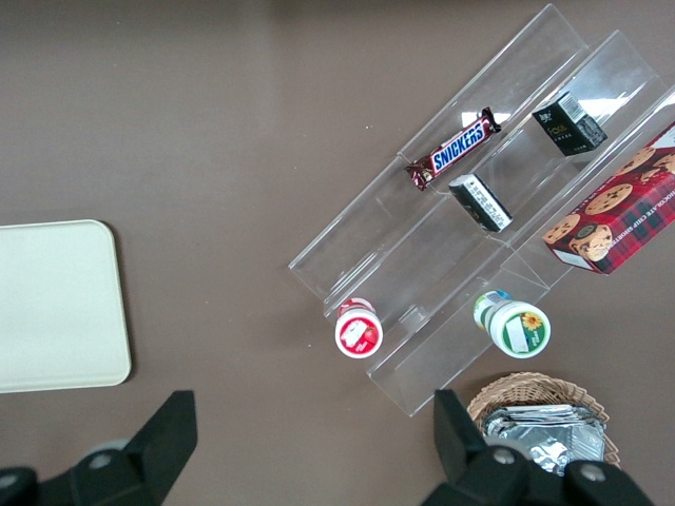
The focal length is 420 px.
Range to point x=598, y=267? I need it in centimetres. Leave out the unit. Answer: 37.6
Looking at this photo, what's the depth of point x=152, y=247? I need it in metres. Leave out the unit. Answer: 0.614
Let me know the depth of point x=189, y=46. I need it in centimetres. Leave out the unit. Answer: 58.4
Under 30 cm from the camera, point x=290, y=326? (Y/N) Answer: N.
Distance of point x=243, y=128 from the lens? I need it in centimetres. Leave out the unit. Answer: 59.5
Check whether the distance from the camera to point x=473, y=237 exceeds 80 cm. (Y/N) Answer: N.
